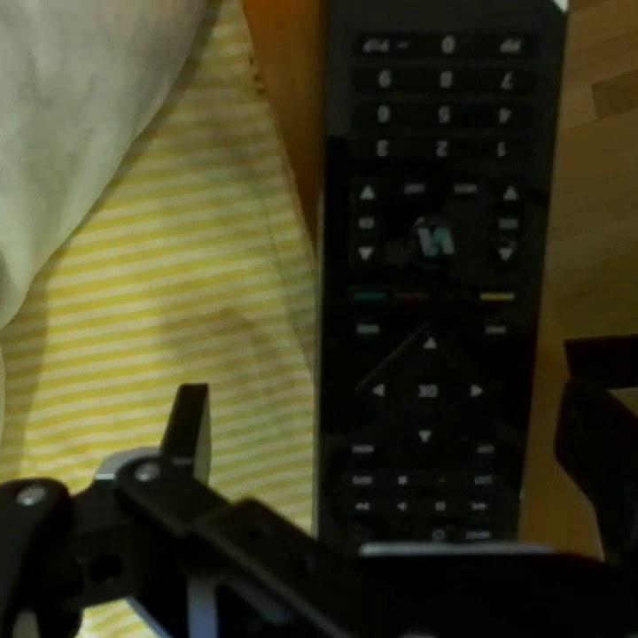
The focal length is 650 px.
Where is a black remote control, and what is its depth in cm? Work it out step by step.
Location: (441, 67)
Edge pixels: (323, 271), (542, 279)
Span in pixels = √((542 − 323)² + (279 − 271)²) = 219 px
Physical span ≈ 5.4 cm
Depth = focal length × physical span / span in pixels = 650 × 5.4 / 219 = 16.0 cm
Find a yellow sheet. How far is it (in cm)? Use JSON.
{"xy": [169, 302], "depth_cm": 28.6}
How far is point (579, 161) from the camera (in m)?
1.11
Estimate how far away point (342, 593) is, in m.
0.08
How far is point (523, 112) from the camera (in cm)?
15.3
